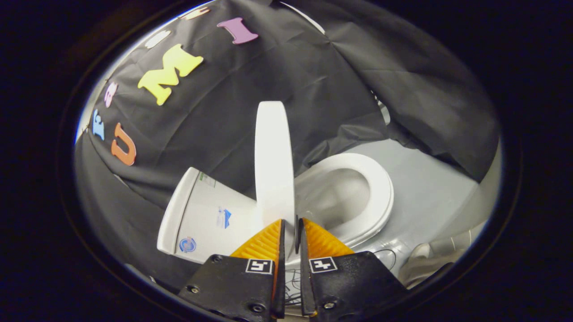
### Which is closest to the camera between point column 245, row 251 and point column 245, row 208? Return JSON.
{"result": "point column 245, row 251"}

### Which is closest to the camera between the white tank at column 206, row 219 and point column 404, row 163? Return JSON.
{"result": "white tank at column 206, row 219"}

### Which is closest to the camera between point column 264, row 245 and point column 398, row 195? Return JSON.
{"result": "point column 264, row 245"}

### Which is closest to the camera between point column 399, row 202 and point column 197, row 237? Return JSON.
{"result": "point column 197, row 237"}

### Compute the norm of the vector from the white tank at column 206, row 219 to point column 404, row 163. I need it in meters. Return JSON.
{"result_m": 1.009}

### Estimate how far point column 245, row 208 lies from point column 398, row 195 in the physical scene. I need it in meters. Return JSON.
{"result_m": 0.756}

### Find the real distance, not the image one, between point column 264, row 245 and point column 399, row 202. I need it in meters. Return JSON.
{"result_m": 0.771}

